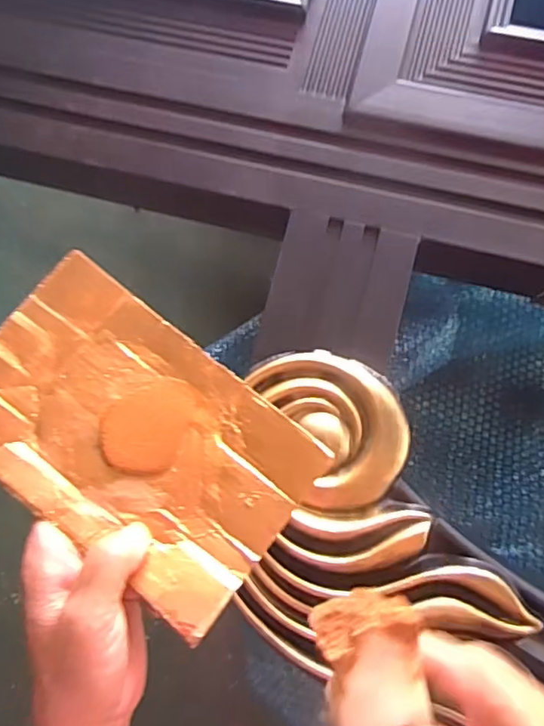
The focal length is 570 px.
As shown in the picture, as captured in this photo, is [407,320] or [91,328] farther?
[407,320]

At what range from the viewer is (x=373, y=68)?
45.9cm

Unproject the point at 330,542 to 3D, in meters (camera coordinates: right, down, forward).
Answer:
(0.040, 0.126, 0.399)

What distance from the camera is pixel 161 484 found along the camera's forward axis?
0.28 meters

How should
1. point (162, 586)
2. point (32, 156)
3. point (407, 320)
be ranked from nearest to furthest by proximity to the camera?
point (162, 586)
point (32, 156)
point (407, 320)

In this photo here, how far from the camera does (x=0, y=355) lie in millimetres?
274

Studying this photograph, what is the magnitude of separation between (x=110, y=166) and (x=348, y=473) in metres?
0.30

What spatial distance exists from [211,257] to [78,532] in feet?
1.64

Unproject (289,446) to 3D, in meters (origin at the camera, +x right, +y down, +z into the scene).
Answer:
(0.008, 0.042, 0.283)

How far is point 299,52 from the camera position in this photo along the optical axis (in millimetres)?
466

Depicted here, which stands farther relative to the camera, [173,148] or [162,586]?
[173,148]

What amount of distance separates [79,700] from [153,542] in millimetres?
72

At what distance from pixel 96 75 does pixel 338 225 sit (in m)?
0.24

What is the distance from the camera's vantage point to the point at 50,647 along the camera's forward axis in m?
0.24

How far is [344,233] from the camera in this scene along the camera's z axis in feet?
1.45

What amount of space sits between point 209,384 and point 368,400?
15.1cm

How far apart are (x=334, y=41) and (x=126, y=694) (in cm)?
47.9

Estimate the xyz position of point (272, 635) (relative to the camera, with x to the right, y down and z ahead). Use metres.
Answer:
(0.000, 0.186, 0.384)

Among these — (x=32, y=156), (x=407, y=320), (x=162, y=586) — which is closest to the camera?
(x=162, y=586)

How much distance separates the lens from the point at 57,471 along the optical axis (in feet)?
0.92

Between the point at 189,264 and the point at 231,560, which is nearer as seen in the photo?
the point at 231,560

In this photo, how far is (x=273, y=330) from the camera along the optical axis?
42.8 cm

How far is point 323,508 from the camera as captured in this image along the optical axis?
0.40m
